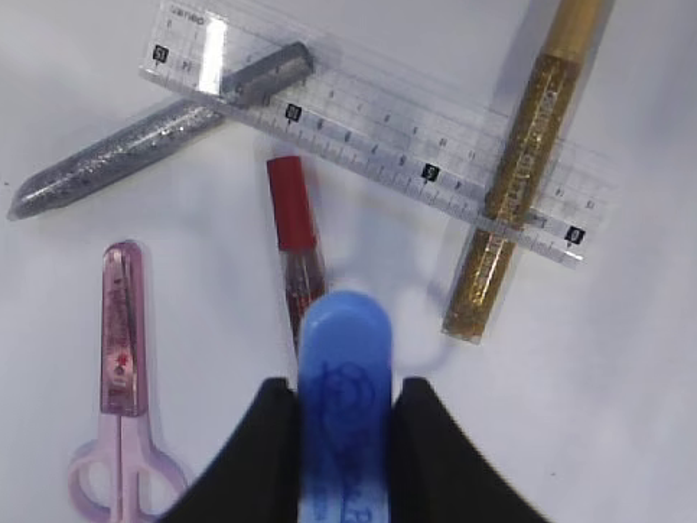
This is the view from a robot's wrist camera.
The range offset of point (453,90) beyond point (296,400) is 12.9 centimeters.
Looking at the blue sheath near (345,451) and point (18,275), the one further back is point (18,275).
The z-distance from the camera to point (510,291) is 24.9 centimeters.
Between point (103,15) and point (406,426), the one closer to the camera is point (406,426).
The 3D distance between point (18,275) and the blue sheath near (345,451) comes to 22.6 centimeters.
